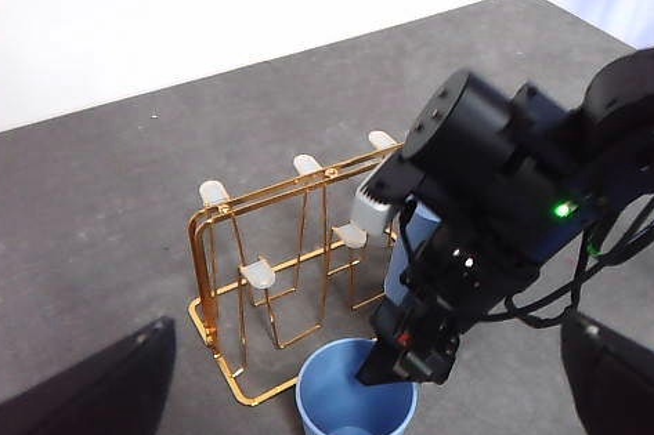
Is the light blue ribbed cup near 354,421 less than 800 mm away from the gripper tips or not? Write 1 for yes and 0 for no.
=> 1
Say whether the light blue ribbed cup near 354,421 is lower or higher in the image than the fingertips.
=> lower
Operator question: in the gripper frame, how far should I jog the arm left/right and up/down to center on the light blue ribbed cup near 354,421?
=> 12 mm left and 261 mm down
